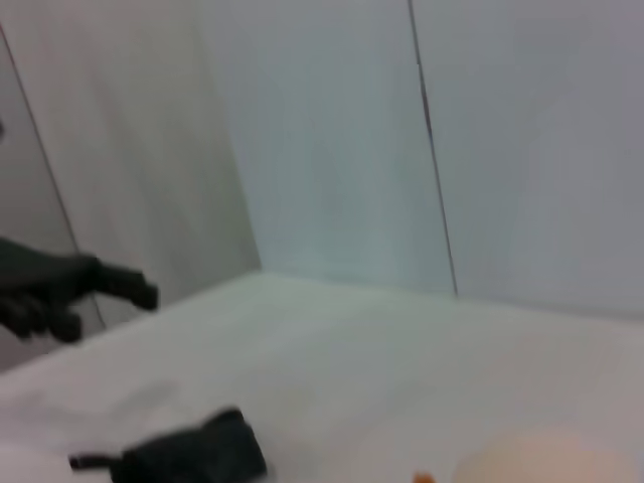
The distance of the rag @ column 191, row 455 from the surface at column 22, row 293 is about 15.9 cm.
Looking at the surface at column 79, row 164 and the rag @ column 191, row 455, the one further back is the surface at column 79, row 164.
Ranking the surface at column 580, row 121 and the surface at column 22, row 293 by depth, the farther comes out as the surface at column 580, row 121.
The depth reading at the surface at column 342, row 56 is 69.8 cm.
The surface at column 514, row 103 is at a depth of 55.6 cm.
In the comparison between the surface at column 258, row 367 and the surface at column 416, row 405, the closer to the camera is the surface at column 416, row 405.
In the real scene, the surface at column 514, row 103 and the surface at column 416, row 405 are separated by 28.8 cm, point to point.
